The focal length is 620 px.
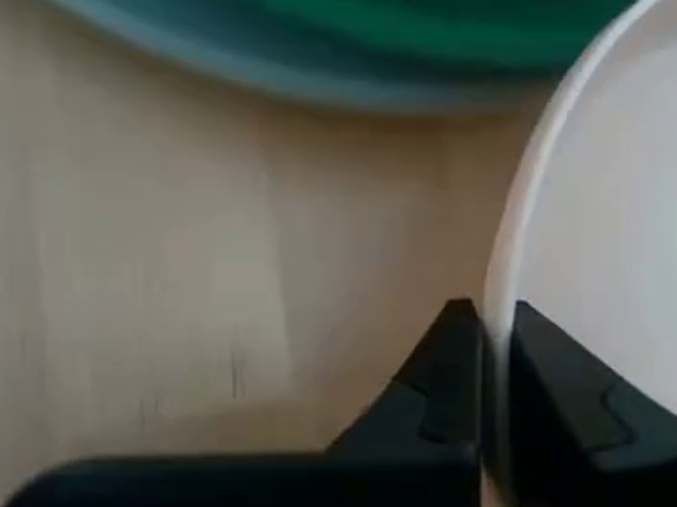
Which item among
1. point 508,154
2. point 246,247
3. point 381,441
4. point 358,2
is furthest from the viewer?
point 508,154

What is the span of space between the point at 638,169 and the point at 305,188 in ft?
0.249

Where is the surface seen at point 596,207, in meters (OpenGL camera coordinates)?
(0.053, 0.009, -0.123)

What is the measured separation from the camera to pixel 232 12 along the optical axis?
0.130 m

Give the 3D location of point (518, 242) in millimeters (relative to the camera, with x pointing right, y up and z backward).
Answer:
(28, 2, -95)

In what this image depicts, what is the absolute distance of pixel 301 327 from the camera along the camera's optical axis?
141mm

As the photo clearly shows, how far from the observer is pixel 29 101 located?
0.140 m

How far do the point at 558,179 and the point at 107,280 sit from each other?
0.094 metres

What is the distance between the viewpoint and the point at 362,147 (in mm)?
155

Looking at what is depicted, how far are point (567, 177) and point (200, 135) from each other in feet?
0.269

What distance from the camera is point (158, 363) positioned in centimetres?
13.3

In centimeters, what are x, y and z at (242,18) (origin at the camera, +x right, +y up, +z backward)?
(-1.9, 4.9, -13.1)

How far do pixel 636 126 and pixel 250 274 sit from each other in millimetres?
91

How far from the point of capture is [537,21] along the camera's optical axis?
13.4 centimetres

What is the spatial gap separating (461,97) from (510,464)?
0.087m

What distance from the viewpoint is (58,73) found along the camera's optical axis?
0.143 metres

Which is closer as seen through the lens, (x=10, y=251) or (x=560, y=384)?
(x=560, y=384)

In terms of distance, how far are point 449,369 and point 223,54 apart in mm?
84

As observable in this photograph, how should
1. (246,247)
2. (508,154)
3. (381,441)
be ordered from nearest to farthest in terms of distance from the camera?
(381,441) < (246,247) < (508,154)

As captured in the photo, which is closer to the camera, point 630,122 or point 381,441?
point 381,441

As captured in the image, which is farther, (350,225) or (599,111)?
(350,225)

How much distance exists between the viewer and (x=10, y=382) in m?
0.126

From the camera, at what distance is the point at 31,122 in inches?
5.47
